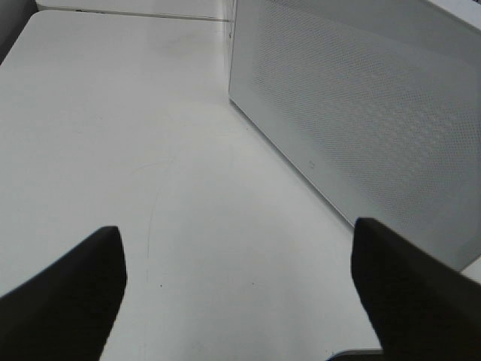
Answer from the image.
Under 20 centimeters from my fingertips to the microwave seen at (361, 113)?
no
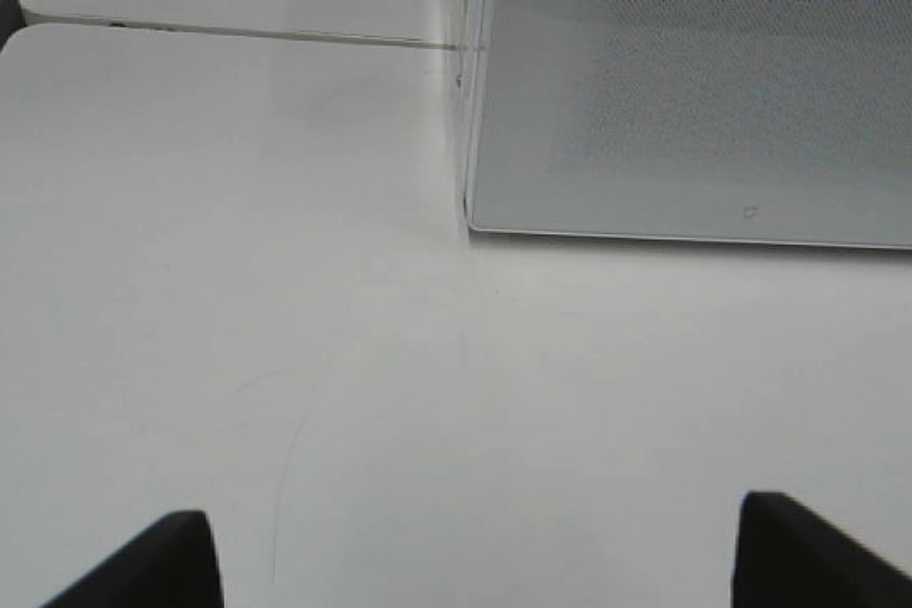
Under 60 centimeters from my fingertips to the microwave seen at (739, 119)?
yes
